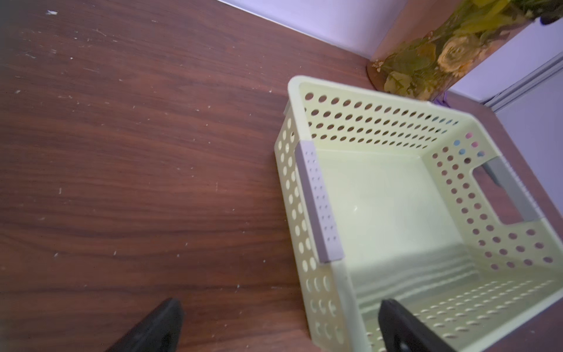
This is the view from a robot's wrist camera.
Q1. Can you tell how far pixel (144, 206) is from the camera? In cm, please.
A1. 16.8 cm

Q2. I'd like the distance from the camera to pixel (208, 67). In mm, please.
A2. 266 mm

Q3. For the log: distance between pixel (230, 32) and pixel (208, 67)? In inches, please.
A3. 3.8 in

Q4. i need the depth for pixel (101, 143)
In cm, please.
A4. 17.8 cm

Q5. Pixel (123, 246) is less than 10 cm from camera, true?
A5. no

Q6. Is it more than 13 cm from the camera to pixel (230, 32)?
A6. yes

